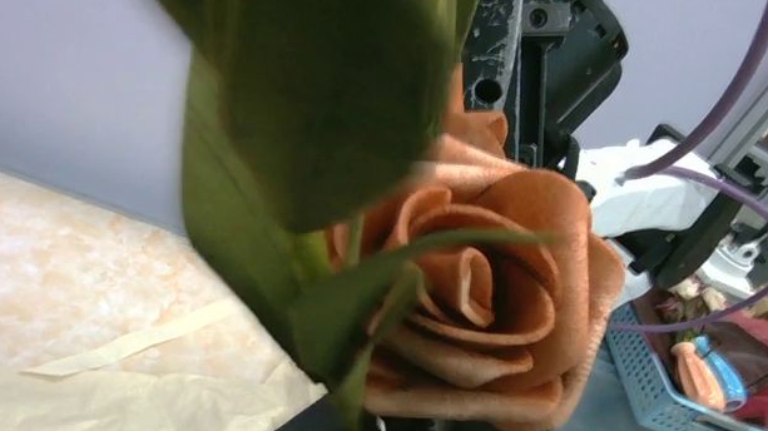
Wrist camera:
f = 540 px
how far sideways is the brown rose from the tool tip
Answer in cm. right 1
